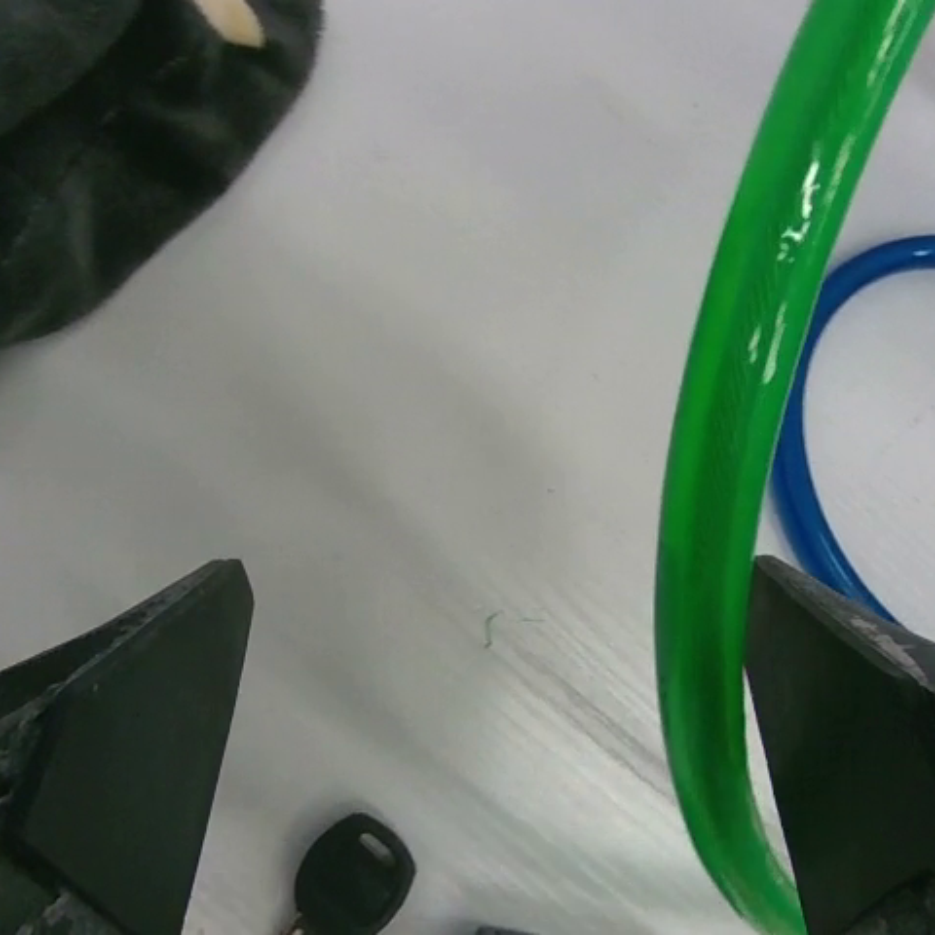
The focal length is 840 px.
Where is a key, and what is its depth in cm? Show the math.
Pixel: (351, 885)
Endpoints: (298, 869), (410, 887)
Size in the image = √((410 - 298)² + (887 - 869)²) = 113 px
True size ≈ 2.8 cm
Depth = focal length × true size / size in the image = 840 × 2.8 / 113 = 20.8 cm
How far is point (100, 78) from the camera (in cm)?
21.1
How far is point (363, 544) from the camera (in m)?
0.235
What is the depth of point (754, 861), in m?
0.130
